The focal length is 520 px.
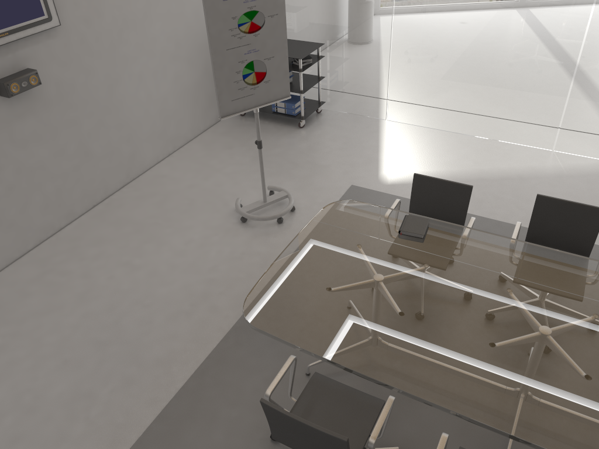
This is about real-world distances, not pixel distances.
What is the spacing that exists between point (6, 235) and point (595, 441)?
14.1 ft

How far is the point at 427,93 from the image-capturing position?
5844mm

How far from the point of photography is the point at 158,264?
4294 millimetres

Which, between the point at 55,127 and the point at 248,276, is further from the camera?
the point at 55,127

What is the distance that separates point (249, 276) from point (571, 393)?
2.45m

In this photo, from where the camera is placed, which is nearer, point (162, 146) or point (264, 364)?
point (264, 364)

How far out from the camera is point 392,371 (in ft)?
8.09

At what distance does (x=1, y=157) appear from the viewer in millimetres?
4070

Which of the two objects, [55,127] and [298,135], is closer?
[55,127]

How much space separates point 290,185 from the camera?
5188mm

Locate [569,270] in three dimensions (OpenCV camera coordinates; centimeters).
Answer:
(155, 27, 297)

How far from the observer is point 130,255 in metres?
4.41

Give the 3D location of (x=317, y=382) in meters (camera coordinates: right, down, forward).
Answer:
(0.10, 0.85, 2.79)

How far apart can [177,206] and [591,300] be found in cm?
356

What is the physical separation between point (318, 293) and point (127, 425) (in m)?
1.42

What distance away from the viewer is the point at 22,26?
389cm

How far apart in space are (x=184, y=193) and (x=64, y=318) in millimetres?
1761

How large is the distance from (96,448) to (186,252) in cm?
178

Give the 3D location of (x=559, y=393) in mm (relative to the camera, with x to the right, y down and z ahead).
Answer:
(1170, 762, 2333)

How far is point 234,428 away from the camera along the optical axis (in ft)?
10.0

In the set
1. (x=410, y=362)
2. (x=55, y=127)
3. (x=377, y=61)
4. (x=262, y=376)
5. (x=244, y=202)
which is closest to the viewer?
(x=410, y=362)

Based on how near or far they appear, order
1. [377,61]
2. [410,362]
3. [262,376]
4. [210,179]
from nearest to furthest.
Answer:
[410,362] → [262,376] → [210,179] → [377,61]

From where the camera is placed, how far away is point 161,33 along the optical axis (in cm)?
522
